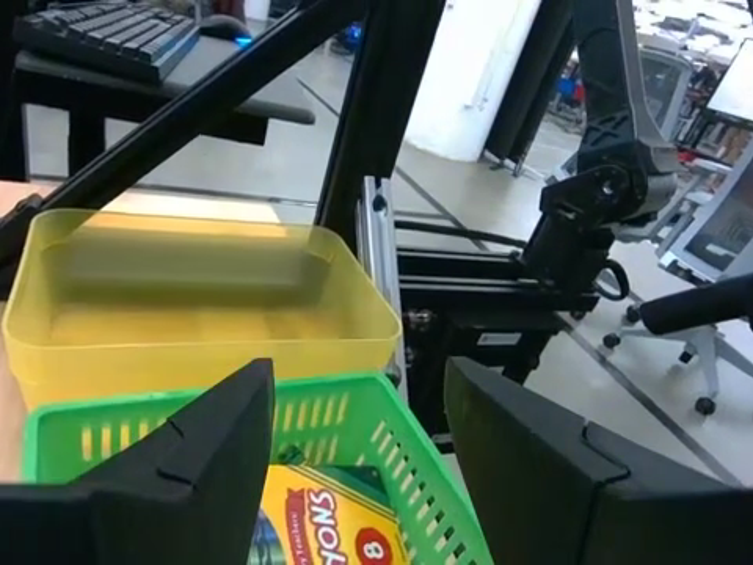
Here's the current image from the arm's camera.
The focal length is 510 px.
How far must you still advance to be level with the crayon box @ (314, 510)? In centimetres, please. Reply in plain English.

Depth-wise, along the approach, the crayon box @ (314, 510) lies in front of the fingers by 5.8 cm.

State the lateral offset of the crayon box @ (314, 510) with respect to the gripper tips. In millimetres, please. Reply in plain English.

Measured left/right from the fingertips, the crayon box @ (314, 510) sits 12 mm to the left.

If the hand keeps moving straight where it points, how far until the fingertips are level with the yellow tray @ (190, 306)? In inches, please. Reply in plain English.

Looking down the gripper's axis, the fingertips are behind the yellow tray @ (190, 306) by 8.7 in.

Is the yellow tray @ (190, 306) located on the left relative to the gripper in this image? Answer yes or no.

Yes.

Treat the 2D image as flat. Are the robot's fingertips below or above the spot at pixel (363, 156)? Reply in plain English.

In the 2D image, the robot's fingertips are below the spot at pixel (363, 156).

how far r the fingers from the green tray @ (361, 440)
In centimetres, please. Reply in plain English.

Right now, the green tray @ (361, 440) is 14.5 cm from the gripper tips.

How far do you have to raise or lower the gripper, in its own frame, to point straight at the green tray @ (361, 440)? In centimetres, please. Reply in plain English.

In the end effector's frame, the vertical correction needed to align with the green tray @ (361, 440) is 9.6 cm down.

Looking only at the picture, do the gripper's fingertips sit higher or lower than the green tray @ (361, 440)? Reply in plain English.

In the picture, the gripper's fingertips appear higher than the green tray @ (361, 440).

